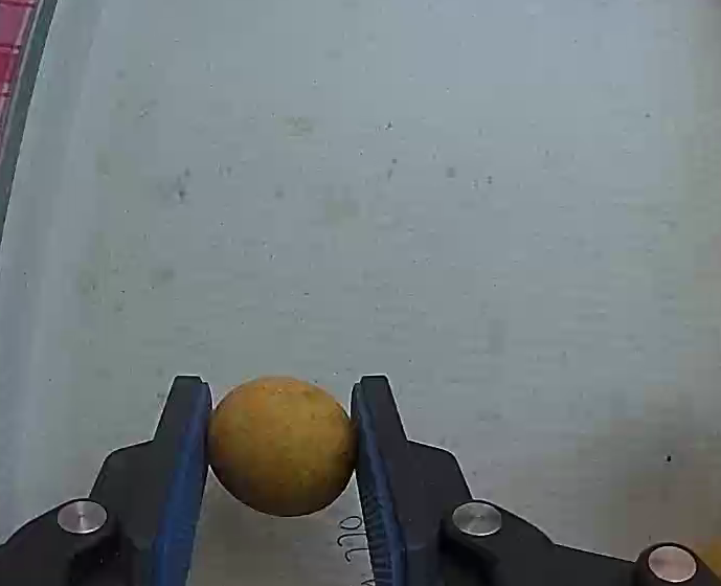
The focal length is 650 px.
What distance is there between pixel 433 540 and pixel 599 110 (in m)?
0.129

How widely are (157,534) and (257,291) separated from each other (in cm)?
8.0

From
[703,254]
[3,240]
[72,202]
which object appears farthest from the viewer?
[703,254]

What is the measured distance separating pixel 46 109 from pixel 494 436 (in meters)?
0.131

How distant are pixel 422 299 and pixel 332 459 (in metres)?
0.057

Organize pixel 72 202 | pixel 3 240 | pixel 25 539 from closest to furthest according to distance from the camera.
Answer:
pixel 25 539 < pixel 3 240 < pixel 72 202

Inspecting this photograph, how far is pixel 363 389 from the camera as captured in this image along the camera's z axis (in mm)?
117

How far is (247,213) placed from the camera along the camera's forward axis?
0.152 meters

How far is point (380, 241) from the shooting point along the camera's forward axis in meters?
0.155

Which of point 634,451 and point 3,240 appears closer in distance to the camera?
point 3,240

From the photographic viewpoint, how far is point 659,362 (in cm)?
16.2

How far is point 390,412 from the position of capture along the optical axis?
0.111 metres

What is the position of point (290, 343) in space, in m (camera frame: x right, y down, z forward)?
(-0.016, 0.012, 0.151)

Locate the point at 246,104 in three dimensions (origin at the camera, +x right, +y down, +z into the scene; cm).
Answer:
(-2.8, -4.6, 15.3)

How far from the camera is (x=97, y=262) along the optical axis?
147mm

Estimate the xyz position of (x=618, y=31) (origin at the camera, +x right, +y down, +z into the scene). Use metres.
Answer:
(0.078, -0.073, 0.167)

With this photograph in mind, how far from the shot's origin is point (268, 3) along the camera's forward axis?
0.155 m

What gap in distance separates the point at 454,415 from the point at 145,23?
12.7cm

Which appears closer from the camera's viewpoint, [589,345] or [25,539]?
[25,539]

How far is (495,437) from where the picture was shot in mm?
155

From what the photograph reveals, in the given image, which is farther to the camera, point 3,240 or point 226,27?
point 226,27

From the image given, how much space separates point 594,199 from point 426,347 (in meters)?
0.060

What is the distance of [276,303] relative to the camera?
0.495ft
